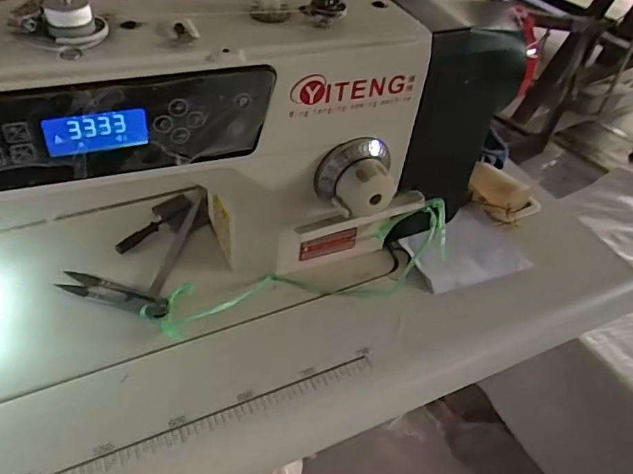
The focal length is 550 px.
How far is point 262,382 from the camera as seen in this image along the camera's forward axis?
408 mm

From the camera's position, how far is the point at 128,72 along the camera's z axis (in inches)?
12.11

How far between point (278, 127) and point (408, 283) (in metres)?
0.192

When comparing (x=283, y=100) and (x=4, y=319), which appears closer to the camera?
(x=283, y=100)

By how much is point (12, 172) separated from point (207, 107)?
11.9 centimetres

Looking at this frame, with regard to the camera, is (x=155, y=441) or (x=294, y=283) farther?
(x=294, y=283)

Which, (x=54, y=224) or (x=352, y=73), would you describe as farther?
(x=54, y=224)

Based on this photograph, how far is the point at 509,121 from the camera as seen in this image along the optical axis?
1681 millimetres

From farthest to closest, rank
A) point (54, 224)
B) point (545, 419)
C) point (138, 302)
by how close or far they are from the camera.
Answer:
point (545, 419) > point (54, 224) > point (138, 302)

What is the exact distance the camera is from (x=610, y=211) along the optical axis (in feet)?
2.937

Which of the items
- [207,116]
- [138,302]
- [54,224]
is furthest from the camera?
[54,224]

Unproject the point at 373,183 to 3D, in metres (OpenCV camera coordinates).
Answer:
(0.042, -0.040, 0.406)

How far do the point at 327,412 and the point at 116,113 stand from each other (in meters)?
0.253

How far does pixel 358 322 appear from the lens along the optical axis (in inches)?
17.84

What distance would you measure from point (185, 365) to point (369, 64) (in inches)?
10.03

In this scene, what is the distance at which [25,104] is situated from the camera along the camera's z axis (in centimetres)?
29.2

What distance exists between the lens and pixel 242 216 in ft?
1.444

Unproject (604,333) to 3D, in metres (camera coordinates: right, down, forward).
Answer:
(0.345, 0.115, 0.655)

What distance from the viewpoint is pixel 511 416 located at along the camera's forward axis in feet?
2.585

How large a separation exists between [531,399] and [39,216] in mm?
646

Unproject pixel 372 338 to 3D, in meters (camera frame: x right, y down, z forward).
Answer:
(0.045, 0.083, 0.445)

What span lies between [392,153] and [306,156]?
0.252 feet

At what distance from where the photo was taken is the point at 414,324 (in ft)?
1.522
